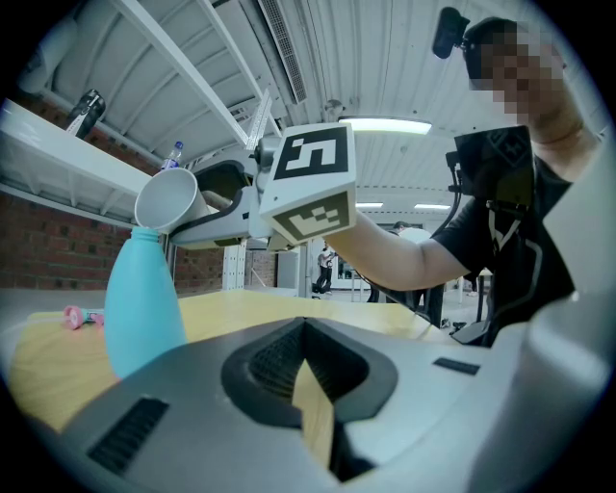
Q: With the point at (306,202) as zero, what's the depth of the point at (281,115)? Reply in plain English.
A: The additional distance from the camera to the point at (281,115), beyond the point at (306,202), is 1.233 meters.
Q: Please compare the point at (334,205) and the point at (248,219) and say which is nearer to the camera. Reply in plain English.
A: Comparing the point at (334,205) and the point at (248,219), the smaller distance from the camera belongs to the point at (334,205).
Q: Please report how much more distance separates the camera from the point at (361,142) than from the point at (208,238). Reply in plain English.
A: How much farther the point at (361,142) is than the point at (208,238) from the camera: 1.916 meters.
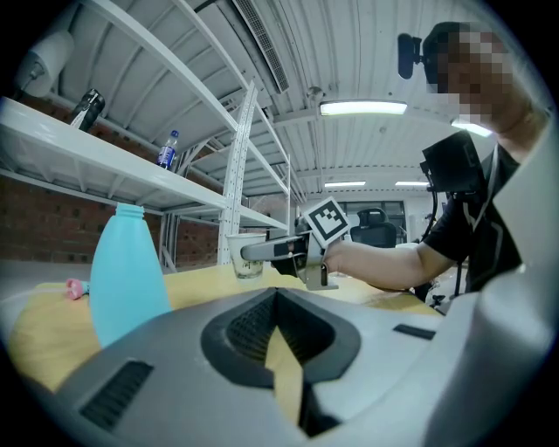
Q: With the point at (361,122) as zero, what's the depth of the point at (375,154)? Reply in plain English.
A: The additional distance from the camera to the point at (375,154), beyond the point at (361,122), is 0.741 meters.
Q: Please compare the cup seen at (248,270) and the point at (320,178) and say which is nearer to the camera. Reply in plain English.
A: Comparing the cup seen at (248,270) and the point at (320,178), the smaller distance from the camera belongs to the cup seen at (248,270).
